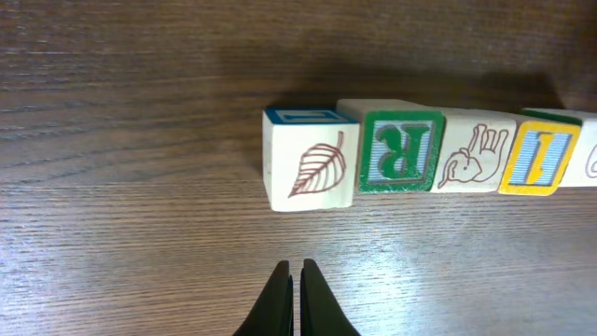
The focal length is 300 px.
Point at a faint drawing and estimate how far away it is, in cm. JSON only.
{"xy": [322, 167], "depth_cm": 10.2}
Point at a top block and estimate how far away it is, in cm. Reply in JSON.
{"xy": [403, 124], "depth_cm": 10.3}
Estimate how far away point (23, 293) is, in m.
0.127
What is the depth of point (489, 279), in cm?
18.2
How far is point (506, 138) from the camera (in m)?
0.113
